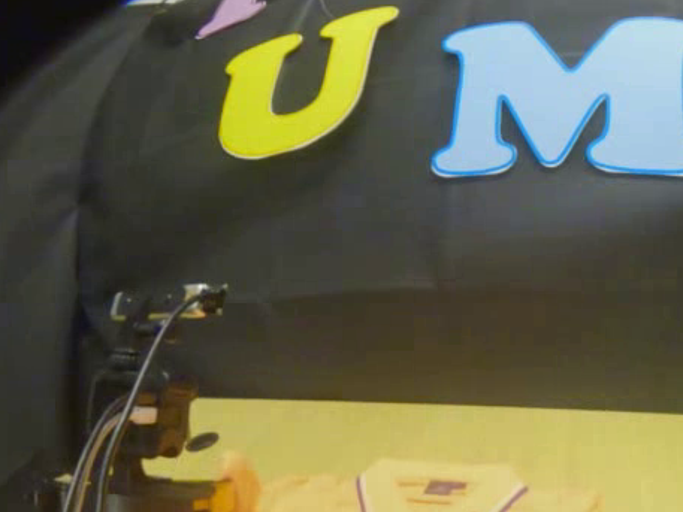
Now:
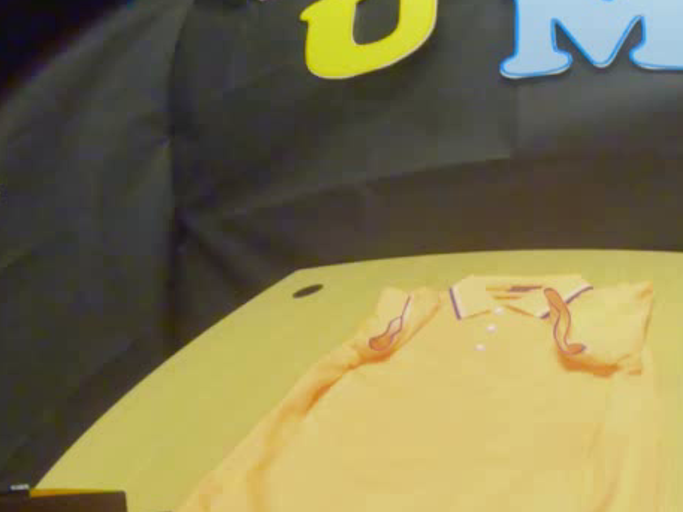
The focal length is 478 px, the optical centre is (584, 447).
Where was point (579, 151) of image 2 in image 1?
[514, 283]
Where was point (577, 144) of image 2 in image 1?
[513, 273]
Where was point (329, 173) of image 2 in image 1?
[230, 285]
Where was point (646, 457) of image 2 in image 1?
out of view
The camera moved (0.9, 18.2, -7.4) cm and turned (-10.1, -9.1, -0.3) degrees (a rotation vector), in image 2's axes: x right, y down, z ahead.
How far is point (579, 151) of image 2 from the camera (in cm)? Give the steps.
Match in image 1: (514, 283)
Lens distortion: too large to triangulate
Depth ~ 60.8 cm
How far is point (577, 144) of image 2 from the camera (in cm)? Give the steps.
Match in image 1: (513, 273)
Lens distortion: too large to triangulate
Depth ~ 60.0 cm
